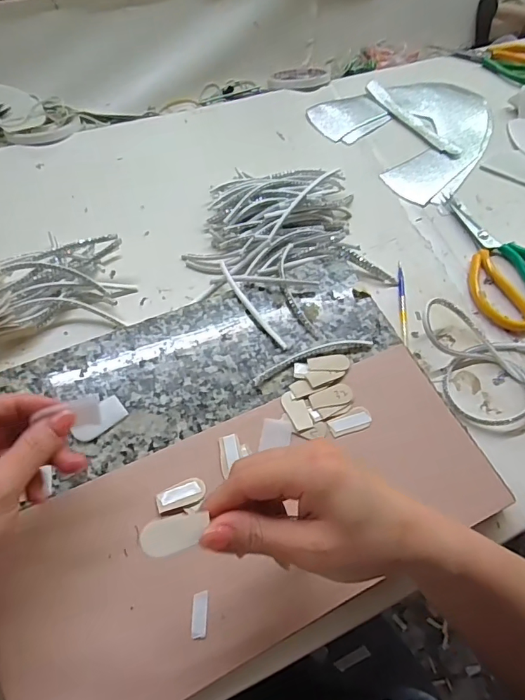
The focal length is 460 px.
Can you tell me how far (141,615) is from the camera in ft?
1.033

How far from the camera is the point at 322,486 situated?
0.773 feet

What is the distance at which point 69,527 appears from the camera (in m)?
0.334

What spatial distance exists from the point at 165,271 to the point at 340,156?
0.273 meters

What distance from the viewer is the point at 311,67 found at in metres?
0.714

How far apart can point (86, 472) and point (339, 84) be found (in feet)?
2.032

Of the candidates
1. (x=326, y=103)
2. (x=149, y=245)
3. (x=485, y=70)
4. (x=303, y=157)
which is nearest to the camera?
(x=149, y=245)

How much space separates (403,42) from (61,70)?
1.688 feet

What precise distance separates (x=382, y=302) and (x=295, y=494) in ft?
0.963

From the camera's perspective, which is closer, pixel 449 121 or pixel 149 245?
pixel 149 245

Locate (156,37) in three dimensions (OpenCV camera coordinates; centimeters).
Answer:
(-14.1, -41.5, 61.6)

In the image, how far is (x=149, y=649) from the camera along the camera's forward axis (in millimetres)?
308

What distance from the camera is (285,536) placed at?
0.795ft

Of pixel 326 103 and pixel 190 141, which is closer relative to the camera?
pixel 190 141

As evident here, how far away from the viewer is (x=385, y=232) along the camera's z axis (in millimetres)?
534

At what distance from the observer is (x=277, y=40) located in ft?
2.247

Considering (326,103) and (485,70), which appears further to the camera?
(485,70)

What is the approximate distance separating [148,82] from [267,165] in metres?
0.230

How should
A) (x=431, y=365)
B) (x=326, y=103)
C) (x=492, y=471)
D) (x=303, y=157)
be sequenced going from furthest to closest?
(x=326, y=103) > (x=303, y=157) > (x=431, y=365) > (x=492, y=471)

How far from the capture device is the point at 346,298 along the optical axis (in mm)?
456

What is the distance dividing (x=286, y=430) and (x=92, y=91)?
21.39 inches

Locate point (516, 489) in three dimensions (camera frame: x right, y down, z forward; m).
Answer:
(0.217, 0.119, 0.398)

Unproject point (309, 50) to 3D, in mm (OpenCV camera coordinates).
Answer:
(71, -456, 708)
